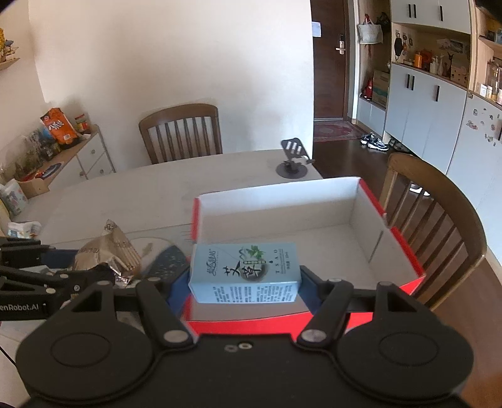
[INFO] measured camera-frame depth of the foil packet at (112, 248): 0.173 m
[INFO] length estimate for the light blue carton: 0.061 m
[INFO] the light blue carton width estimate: 0.035 m
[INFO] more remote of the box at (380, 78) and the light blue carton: The box
